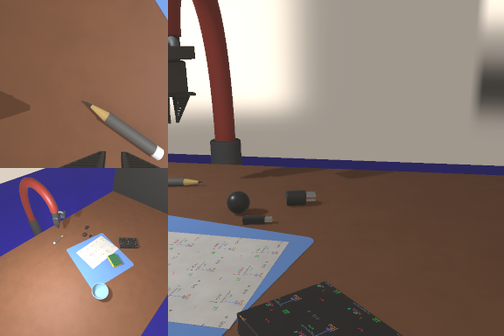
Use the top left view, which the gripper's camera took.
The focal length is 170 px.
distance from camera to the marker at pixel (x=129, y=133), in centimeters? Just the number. 23.3
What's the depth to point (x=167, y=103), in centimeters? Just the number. 23.5
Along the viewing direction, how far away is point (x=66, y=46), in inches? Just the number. 10.3
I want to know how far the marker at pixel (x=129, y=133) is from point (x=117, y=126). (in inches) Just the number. 0.7
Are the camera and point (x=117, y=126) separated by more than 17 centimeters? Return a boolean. True
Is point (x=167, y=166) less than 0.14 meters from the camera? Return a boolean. False
